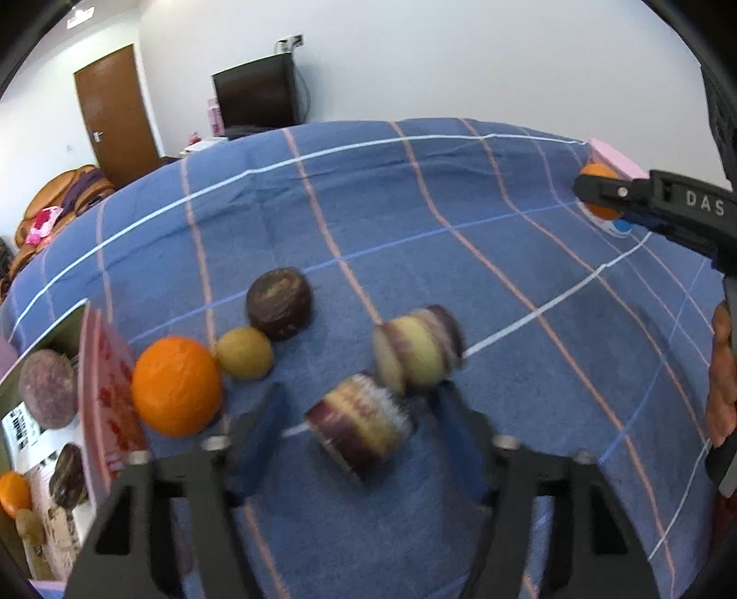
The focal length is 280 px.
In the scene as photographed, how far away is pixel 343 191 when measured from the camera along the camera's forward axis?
0.196 meters

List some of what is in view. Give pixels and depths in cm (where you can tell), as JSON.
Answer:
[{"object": "dark brown fruit", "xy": [279, 303], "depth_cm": 13.2}, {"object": "open pink box", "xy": [108, 378]}, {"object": "small tan fruit", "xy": [244, 353], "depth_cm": 11.8}]

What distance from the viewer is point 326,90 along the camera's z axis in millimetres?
1042

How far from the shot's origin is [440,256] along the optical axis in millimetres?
181

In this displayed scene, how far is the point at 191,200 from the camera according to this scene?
6.64 inches

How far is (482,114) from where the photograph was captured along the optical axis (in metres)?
0.764

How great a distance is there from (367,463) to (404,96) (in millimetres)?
1247

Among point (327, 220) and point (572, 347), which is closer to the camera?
point (572, 347)

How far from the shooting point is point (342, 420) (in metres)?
0.088

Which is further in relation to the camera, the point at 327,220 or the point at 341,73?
the point at 341,73

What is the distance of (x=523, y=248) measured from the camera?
7.40 inches

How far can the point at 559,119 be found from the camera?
58.9 cm

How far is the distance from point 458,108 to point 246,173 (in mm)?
1023

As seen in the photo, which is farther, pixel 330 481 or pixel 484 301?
pixel 484 301

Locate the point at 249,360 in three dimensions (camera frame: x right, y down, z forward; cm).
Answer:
(-5.0, 2.0, 11.9)

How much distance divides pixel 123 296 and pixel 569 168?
48.6 centimetres

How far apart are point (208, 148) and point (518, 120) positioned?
3.313 ft

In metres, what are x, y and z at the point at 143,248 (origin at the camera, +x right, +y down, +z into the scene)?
(-0.162, -0.050, 0.161)
